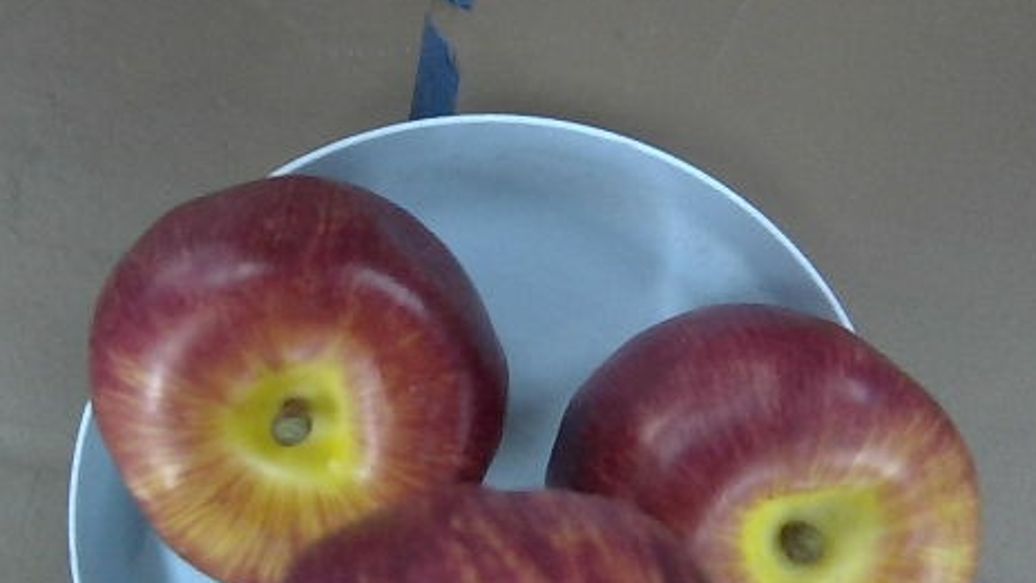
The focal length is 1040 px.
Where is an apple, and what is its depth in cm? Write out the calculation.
Pixel: (302, 374)
Edges: (113, 461), (463, 271)
Span in the image = sqrt((463 - 113)^2 + (461 - 271)^2) = 398 px
Actual span: about 6.9 cm
Depth = focal length * actual span / span in the image = 1040 * 6.9 / 398 = 18.0 cm
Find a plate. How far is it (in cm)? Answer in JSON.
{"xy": [590, 237], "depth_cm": 23.7}
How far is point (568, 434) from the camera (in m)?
0.205
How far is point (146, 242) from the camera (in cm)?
18.4
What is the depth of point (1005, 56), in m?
0.235
